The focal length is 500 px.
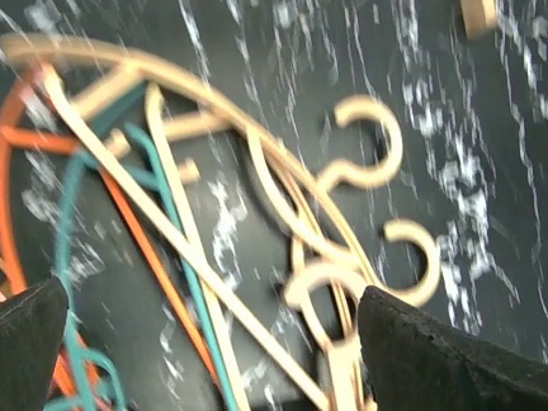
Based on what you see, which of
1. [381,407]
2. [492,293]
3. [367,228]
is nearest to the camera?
[381,407]

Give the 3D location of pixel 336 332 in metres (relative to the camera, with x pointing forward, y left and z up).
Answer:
(0.399, -0.049, -0.101)

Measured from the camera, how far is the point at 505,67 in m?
0.48

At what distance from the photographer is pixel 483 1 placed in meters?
0.45

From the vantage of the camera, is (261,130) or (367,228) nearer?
(261,130)

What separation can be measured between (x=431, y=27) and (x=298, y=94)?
0.14 metres

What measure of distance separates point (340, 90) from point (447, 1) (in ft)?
0.45

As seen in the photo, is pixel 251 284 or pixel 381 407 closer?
pixel 381 407

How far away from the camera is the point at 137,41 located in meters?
0.38

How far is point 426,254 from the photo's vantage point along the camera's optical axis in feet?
1.39

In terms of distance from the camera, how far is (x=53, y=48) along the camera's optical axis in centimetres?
35.4

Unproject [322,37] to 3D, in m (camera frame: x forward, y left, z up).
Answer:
(0.425, -0.039, 0.139)

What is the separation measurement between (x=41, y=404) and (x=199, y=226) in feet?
0.84

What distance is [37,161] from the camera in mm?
344

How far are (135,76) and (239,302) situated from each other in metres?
0.18

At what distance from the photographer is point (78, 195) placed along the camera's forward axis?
35.0 cm

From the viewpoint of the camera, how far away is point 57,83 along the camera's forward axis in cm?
32.5

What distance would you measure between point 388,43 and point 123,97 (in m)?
0.23

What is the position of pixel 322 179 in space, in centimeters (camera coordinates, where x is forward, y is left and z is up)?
(38.7, -3.6, 1.9)

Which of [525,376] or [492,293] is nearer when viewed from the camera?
[525,376]

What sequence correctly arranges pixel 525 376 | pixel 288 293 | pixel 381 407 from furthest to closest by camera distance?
pixel 288 293 > pixel 381 407 > pixel 525 376

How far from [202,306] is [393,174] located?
0.20 meters

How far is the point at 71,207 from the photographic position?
347mm
